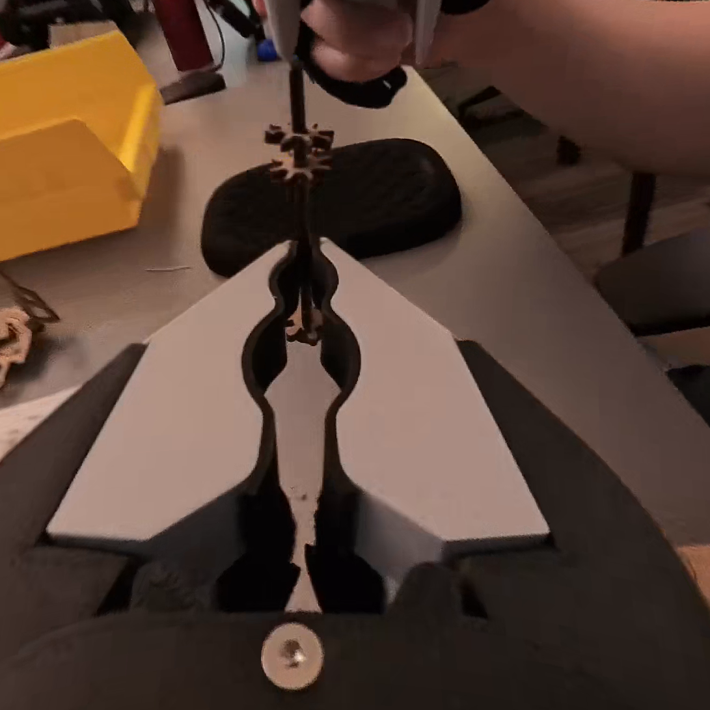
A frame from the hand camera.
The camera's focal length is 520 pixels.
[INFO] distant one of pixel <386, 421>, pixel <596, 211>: pixel <596, 211>
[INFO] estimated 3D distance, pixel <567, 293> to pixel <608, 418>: 3.1 inches
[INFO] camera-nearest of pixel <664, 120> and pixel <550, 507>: pixel <550, 507>
